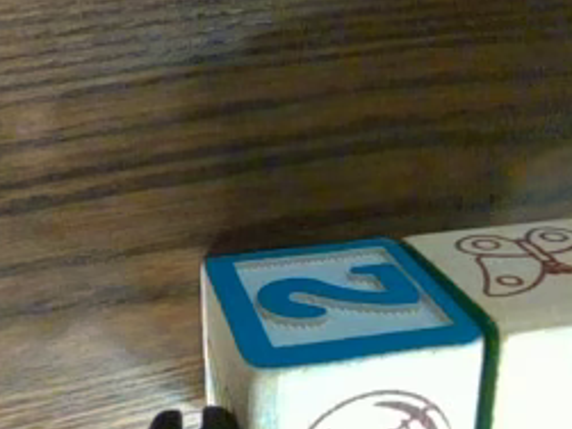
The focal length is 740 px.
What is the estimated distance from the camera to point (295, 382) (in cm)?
8.5

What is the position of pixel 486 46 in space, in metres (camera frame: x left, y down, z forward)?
(-0.030, -0.025, 0.115)

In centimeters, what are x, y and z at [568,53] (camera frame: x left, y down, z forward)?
(-4.4, -2.6, 12.2)

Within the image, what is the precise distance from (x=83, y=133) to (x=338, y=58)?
0.122ft

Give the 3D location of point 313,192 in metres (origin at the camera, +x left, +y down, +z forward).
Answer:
(-0.004, -0.003, 0.113)

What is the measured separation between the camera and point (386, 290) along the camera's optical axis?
101 millimetres

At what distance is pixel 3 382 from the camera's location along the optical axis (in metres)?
0.105

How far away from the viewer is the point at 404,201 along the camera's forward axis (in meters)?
0.121

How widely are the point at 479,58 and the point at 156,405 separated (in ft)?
0.241

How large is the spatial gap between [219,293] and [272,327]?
1.0 centimetres

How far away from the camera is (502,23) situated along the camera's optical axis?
11.4cm

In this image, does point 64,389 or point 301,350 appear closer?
point 301,350

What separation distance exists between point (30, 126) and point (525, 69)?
7.6 centimetres

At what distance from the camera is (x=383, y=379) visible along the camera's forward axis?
0.290ft

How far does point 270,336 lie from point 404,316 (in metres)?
0.018

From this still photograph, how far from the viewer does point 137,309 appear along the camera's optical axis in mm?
109

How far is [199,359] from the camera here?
11.7 centimetres

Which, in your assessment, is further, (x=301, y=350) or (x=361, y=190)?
(x=361, y=190)

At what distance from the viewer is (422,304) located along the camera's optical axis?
0.098 metres

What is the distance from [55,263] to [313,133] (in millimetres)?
41
